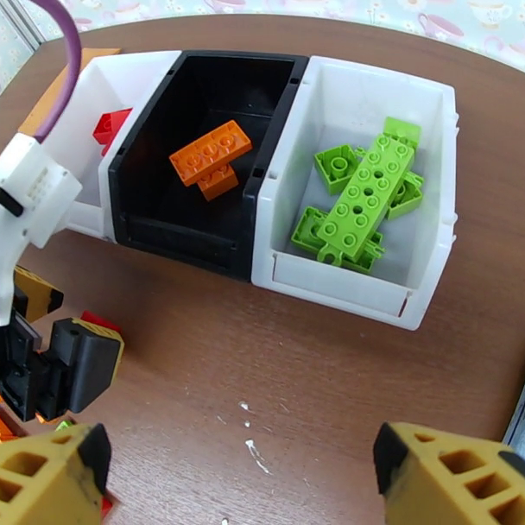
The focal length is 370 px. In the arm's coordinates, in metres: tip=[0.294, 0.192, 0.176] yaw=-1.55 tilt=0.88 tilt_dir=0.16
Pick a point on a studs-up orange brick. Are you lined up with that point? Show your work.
Studs-up orange brick: at (225, 142)
Going straight down, the gripper lands at: (294, 422)
Gap right in the image ≈ -0.044 m
Gap up in the image ≈ 0.215 m
Image right, in the arm's axes = (cos(yaw), sin(yaw)) = (cos(-1.55), sin(-1.55)) = (0.021, -1.000)
Image up, in the arm's axes = (-sin(yaw), cos(yaw)) = (1.000, 0.021)
Move = gap right * image right + gap up * image up = -0.044 * (0.021, -1.000) + 0.215 * (1.000, 0.021) = (0.214, 0.049) m
New position = tip + move = (0.294, 0.192) + (0.214, 0.049) = (0.508, 0.241) m
Distance to move = sqrt(0.214^2 + 0.049^2) = 0.220 m
Lined up (within 0.02 m)? 0.220 >= 0.02, so no
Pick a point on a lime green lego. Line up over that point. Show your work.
Lime green lego: at (408, 134)
Going straight down, the gripper lands at: (294, 422)
Gap right in the image ≈ 0.109 m
Gap up in the image ≈ 0.210 m
Image right, in the arm's axes = (cos(yaw), sin(yaw)) = (cos(-1.55), sin(-1.55)) = (0.021, -1.000)
Image up, in the arm's axes = (-sin(yaw), cos(yaw)) = (1.000, 0.021)
Move = gap right * image right + gap up * image up = 0.109 * (0.021, -1.000) + 0.210 * (1.000, 0.021) = (0.212, -0.105) m
New position = tip + move = (0.294, 0.192) + (0.212, -0.105) = (0.506, 0.087) m
Distance to move = sqrt(0.212^2 + (-0.105)^2) = 0.237 m
Lined up already (within 0.02 m)? 0.237 >= 0.02, so no
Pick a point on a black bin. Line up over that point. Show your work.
Black bin: at (211, 88)
Going straight down, the gripper lands at: (294, 422)
Gap right in the image ≈ -0.058 m
Gap up in the image ≈ 0.287 m
Image right, in the arm's axes = (cos(yaw), sin(yaw)) = (cos(-1.55), sin(-1.55)) = (0.021, -1.000)
Image up, in the arm's axes = (-sin(yaw), cos(yaw)) = (1.000, 0.021)
Move = gap right * image right + gap up * image up = -0.058 * (0.021, -1.000) + 0.287 * (1.000, 0.021) = (0.286, 0.064) m
New position = tip + move = (0.294, 0.192) + (0.286, 0.064) = (0.580, 0.256) m
Distance to move = sqrt(0.286^2 + 0.064^2) = 0.293 m
Lined up already (within 0.02 m)? 0.293 >= 0.02, so no
